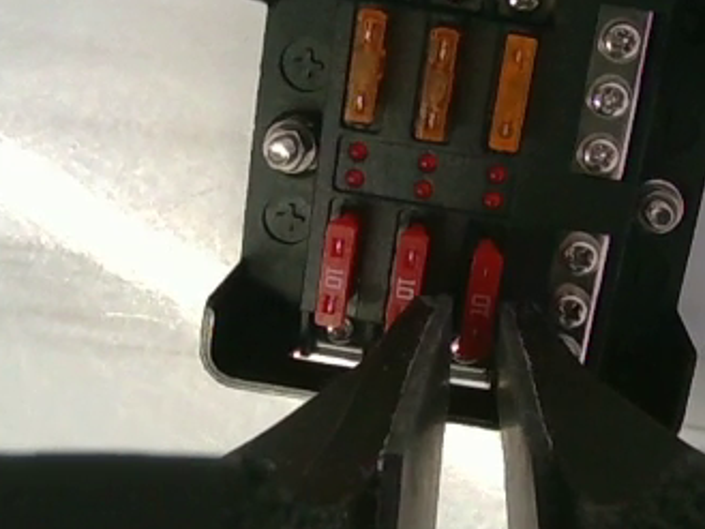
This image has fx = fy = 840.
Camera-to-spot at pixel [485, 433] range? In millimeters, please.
188
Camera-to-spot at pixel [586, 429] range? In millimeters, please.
85
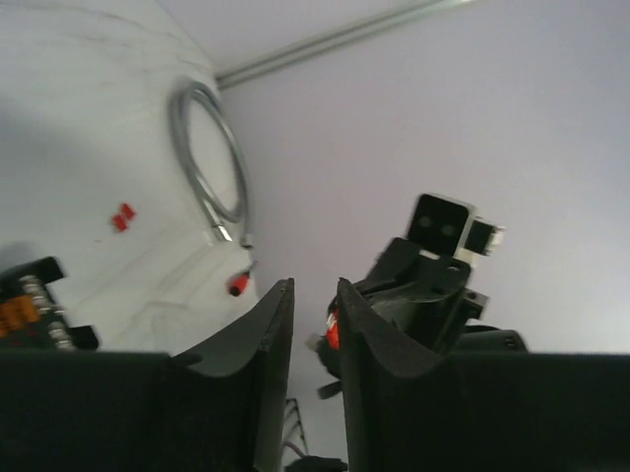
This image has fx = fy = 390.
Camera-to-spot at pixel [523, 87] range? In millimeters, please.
733
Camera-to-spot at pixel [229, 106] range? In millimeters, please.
853
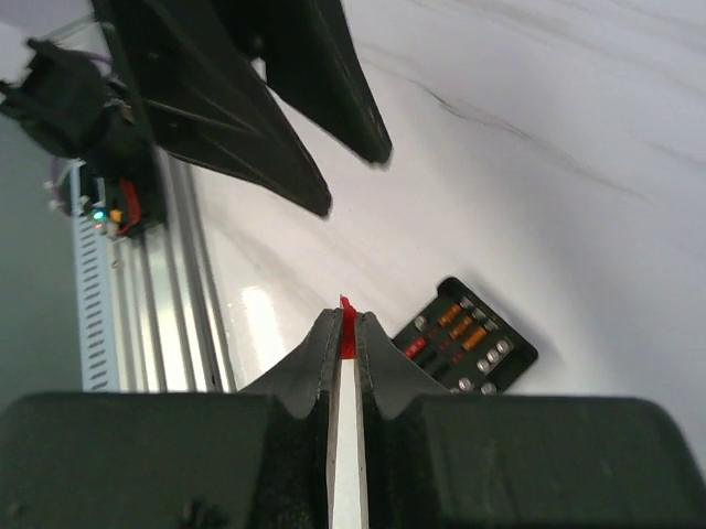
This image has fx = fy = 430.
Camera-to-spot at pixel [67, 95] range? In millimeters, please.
394
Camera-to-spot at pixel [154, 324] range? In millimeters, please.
428
